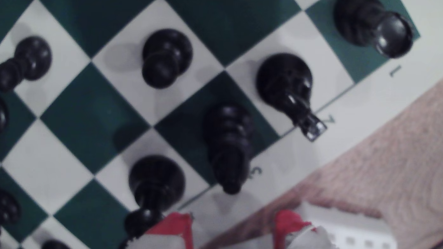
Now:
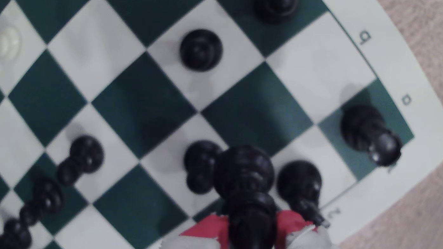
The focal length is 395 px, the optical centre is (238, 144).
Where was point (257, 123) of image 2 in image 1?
[231, 7]
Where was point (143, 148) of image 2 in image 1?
[96, 43]
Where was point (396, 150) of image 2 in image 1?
[406, 39]
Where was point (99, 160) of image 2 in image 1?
[46, 63]
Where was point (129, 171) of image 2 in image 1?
[80, 74]
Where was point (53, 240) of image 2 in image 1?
[1, 167]
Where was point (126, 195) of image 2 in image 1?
[76, 103]
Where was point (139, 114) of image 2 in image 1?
[91, 3]
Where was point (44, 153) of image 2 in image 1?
out of view
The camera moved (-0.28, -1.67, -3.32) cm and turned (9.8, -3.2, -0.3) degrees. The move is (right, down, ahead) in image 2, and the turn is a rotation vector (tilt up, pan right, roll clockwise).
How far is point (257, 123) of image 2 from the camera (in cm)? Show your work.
Same point in image 1: (231, 7)
Lens distortion: too large to triangulate
Depth by eye ≈ 17.4 cm
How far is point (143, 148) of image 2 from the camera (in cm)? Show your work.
Same point in image 1: (96, 43)
Lens distortion: too large to triangulate
Depth by eye ≈ 17.7 cm
